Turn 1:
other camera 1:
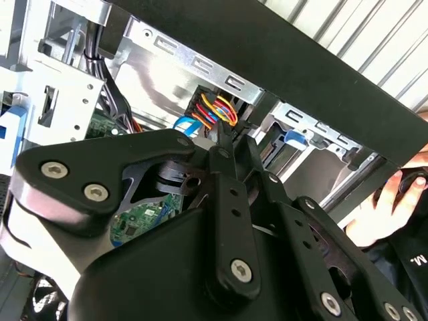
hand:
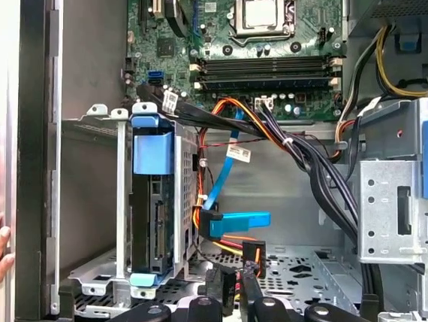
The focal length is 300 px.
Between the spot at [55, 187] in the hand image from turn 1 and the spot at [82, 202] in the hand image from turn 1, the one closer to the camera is the spot at [55, 187] in the hand image from turn 1.
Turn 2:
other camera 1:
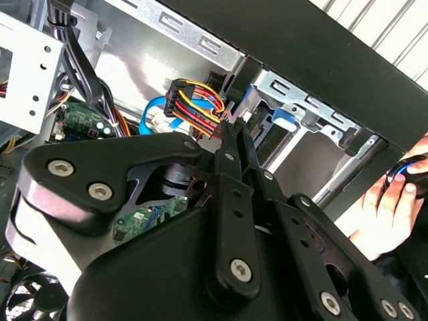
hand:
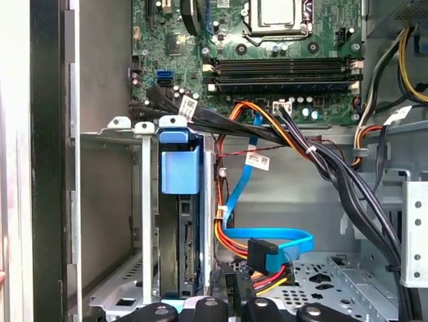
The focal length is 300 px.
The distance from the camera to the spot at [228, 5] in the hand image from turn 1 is 338 millimetres.
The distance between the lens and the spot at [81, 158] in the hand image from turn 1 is 264 millimetres.
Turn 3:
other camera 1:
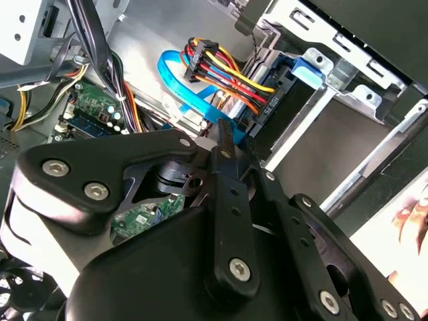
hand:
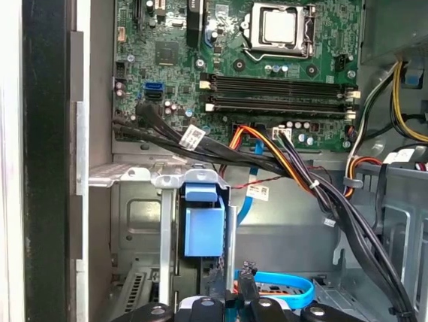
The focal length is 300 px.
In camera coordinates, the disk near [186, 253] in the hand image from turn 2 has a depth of 190 millimetres.
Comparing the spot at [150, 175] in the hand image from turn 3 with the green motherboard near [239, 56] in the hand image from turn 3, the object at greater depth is the green motherboard near [239, 56] in the hand image from turn 3.
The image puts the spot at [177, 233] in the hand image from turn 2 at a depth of 189 millimetres.
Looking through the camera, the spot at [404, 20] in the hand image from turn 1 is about 294 millimetres away.
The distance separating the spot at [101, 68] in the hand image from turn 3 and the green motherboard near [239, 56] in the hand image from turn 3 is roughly 130 millimetres.
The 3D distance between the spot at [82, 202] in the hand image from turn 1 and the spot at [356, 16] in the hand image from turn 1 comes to 323 millimetres.
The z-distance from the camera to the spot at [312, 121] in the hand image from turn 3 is 306 millimetres.
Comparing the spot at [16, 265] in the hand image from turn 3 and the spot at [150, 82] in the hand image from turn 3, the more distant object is the spot at [150, 82] in the hand image from turn 3.
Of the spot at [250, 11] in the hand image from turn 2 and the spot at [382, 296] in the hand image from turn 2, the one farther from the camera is the spot at [250, 11] in the hand image from turn 2.
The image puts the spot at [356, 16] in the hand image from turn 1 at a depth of 304 millimetres.
